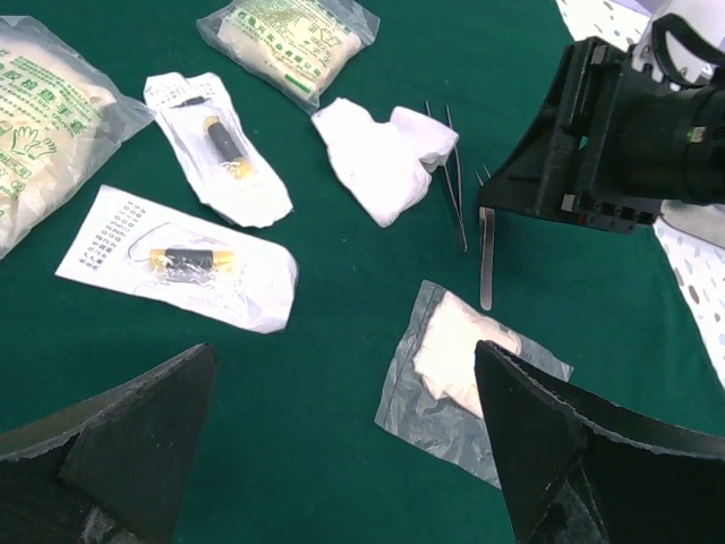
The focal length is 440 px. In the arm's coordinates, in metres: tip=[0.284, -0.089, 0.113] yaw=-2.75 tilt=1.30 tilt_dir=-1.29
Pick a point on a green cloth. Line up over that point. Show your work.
Green cloth: at (296, 465)
Spot straight below the gripper: (278, 396)
Offset right in the image ≈ 0.012 m
Offset up in the image ≈ -0.033 m
Image right, in the arm's axes = (cos(yaw), sin(yaw)) = (cos(-2.75), sin(-2.75)) = (-0.924, -0.382)
Image up, in the arm's axes = (-sin(yaw), cos(yaw)) = (0.382, -0.924)
Move = offset right × image right + offset up × image up = 0.012 × (-0.924, -0.382) + (-0.033) × (0.382, -0.924) = (-0.024, 0.026) m
Target = tip + move = (0.284, -0.089) + (-0.024, 0.026) = (0.260, -0.063) m
Distance to move = √((-0.024)² + 0.026²) = 0.035 m
Already lined up (within 0.02 m)? 0.035 ≥ 0.02, so no
